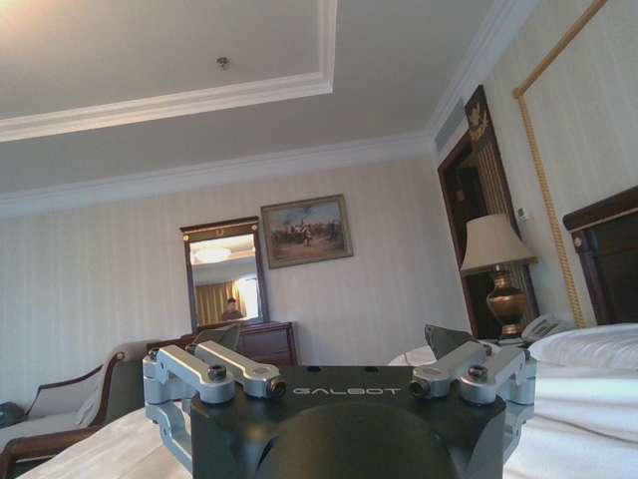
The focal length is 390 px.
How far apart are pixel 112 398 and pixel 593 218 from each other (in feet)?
9.84

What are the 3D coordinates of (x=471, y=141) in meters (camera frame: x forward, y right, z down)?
(2.759, 1.118, -0.720)

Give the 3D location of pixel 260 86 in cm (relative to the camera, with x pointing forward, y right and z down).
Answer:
(270.5, -36.8, -108.6)

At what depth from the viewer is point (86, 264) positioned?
3457 mm

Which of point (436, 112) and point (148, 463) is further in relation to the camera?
point (436, 112)

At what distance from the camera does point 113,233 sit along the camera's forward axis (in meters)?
3.51

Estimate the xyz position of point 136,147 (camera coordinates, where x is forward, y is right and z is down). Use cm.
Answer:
(308.0, -140.6, -75.6)

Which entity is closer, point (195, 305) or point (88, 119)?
point (88, 119)

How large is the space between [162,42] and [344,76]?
1.14 m

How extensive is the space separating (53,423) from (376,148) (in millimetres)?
3378

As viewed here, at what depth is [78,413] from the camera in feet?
9.19

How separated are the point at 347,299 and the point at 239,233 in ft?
3.65

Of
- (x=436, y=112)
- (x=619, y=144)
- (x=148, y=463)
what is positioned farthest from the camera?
(x=436, y=112)

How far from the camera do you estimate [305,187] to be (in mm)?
3563

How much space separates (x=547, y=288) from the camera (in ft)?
6.92

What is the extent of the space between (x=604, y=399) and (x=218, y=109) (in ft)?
8.83

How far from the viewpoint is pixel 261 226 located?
3502 mm

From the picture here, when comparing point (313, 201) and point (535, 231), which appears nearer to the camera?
point (535, 231)

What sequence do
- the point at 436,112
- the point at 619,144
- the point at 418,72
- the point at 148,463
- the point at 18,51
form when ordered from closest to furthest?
the point at 148,463 → the point at 619,144 → the point at 18,51 → the point at 418,72 → the point at 436,112

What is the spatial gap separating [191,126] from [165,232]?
1055mm

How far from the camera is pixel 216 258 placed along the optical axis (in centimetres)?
343.2

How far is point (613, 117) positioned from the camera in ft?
5.00

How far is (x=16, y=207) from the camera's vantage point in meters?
3.57
